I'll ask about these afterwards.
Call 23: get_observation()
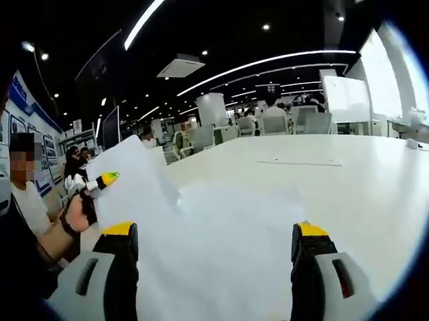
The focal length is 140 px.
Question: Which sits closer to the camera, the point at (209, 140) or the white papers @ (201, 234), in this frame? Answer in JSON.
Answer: {"result": "white papers @ (201, 234)"}

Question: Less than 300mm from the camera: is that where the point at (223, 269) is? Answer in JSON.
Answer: {"result": true}

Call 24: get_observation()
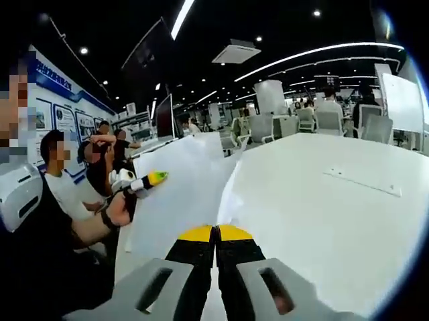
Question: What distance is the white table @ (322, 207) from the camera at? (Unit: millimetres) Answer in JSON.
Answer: {"result_mm": 219}

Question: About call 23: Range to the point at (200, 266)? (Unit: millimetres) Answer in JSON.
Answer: {"result_mm": 144}

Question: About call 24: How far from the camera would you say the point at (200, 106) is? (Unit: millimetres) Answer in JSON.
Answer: {"result_mm": 5114}

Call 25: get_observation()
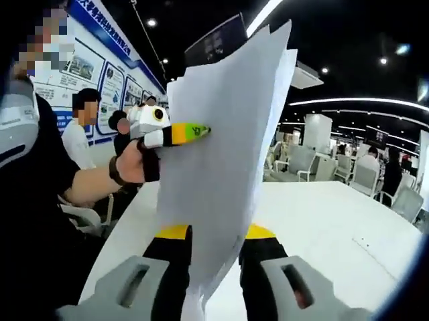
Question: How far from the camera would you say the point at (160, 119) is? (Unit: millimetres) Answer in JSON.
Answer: {"result_mm": 252}

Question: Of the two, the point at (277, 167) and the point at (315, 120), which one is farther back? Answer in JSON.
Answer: {"result": "point at (315, 120)"}

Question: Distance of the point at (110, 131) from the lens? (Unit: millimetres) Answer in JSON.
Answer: {"result_mm": 1745}

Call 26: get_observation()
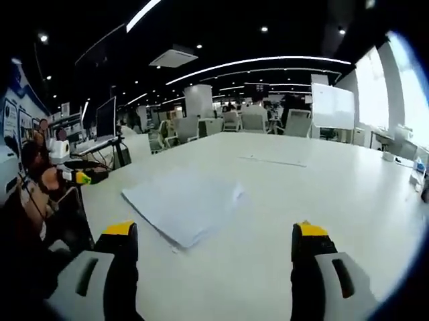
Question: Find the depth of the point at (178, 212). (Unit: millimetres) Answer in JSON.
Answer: {"result_mm": 284}

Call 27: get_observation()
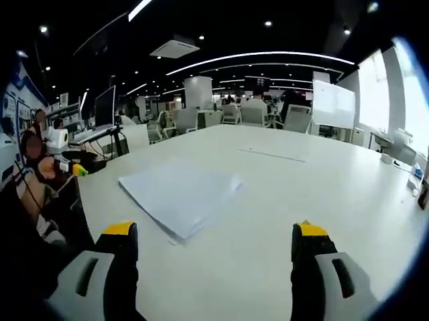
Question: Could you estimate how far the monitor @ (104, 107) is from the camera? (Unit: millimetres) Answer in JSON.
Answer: {"result_mm": 635}

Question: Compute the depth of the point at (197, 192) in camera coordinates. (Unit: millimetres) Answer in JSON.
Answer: {"result_mm": 318}

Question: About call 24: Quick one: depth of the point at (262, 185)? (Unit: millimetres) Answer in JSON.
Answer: {"result_mm": 378}

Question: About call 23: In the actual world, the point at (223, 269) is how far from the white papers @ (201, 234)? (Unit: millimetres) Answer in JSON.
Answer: {"result_mm": 80}

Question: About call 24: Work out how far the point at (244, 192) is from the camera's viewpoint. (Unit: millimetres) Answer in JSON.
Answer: {"result_mm": 365}

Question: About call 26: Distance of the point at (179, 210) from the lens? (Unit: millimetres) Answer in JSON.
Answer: {"result_mm": 291}

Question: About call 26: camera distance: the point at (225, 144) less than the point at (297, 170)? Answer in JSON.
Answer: {"result": false}

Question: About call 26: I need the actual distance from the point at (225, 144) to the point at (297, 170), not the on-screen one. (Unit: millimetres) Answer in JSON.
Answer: {"result_mm": 487}

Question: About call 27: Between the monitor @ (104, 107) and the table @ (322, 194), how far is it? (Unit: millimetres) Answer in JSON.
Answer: {"result_mm": 1113}

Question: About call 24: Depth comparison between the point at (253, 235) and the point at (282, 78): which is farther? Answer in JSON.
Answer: {"result": "point at (282, 78)"}

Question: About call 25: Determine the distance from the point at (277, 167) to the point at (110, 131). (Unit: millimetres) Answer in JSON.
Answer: {"result_mm": 2808}

